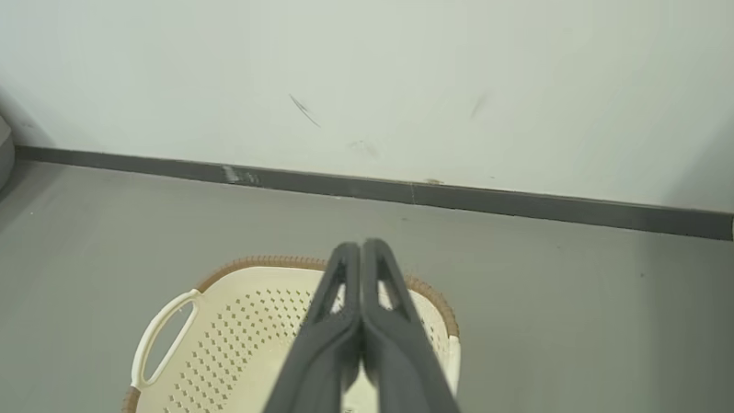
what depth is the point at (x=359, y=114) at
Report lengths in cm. around 61.8 cm
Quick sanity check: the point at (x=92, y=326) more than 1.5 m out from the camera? no
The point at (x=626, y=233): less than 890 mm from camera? yes
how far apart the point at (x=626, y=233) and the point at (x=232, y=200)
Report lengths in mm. around 601 mm
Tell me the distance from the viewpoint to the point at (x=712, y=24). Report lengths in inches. around 16.4 in
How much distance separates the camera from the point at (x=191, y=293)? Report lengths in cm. around 45.4 cm
